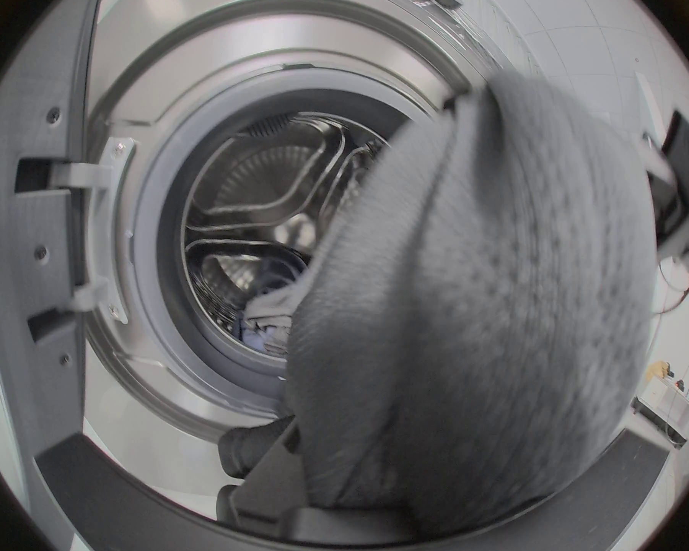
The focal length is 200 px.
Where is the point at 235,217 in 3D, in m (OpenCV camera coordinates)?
(-0.220, -0.118, 0.365)

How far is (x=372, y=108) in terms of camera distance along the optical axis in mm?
129

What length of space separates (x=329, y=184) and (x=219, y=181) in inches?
9.03

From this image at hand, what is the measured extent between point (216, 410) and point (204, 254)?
0.335 m

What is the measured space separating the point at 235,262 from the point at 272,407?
0.323 metres

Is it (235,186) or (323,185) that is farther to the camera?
(323,185)

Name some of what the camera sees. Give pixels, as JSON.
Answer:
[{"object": "garment", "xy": [478, 304]}]

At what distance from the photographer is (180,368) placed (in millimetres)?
129

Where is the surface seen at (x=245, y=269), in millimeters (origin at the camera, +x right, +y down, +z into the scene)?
(-221, -13, 416)

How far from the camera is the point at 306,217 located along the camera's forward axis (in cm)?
40.4

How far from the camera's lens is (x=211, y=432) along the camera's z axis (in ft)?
0.505

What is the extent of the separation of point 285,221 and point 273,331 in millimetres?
223

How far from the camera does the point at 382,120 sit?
0.147 metres

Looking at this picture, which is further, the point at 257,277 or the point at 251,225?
the point at 257,277

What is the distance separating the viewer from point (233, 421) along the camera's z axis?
0.161 metres

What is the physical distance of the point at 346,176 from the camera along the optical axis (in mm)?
418

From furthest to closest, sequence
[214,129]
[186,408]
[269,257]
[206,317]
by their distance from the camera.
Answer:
[269,257] → [206,317] → [186,408] → [214,129]

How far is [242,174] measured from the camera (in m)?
0.342
